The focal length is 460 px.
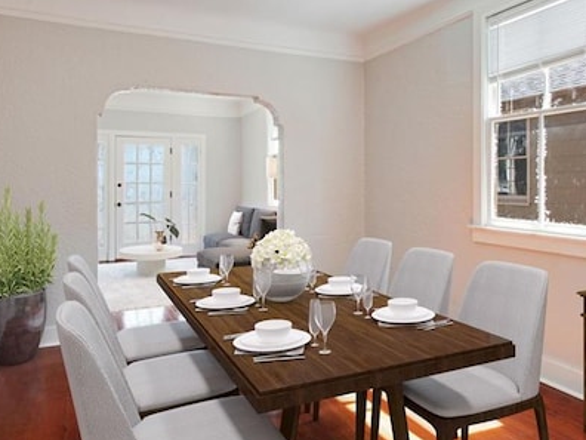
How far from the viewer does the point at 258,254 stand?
2160mm

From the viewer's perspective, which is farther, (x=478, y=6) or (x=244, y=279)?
(x=478, y=6)

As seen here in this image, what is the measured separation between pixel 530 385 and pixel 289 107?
11.1 feet

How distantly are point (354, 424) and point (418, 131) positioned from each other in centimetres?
255

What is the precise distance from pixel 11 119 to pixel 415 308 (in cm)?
335

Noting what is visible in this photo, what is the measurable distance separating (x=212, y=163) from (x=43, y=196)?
4784 millimetres

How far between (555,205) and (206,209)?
20.4 ft

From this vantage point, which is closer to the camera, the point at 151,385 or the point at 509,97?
the point at 151,385

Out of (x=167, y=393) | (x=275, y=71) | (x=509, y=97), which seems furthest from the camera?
(x=275, y=71)

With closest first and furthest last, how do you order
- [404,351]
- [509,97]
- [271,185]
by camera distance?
[404,351], [509,97], [271,185]

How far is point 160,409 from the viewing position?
6.06 feet

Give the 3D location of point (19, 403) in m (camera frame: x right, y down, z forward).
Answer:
(-1.61, 1.07, 2.81)

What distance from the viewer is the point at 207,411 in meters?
1.64

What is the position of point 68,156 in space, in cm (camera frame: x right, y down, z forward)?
(-183, -52, 375)

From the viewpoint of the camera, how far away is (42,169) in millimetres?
3671

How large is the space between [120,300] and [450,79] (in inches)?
158

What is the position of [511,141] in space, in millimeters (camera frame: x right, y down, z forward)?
(1564, -568, 3323)

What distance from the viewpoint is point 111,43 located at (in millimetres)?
3828

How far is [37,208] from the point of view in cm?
366

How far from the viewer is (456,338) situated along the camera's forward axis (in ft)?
5.48

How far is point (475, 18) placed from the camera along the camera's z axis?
3.46m

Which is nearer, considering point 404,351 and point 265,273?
point 404,351

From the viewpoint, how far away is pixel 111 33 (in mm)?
3815
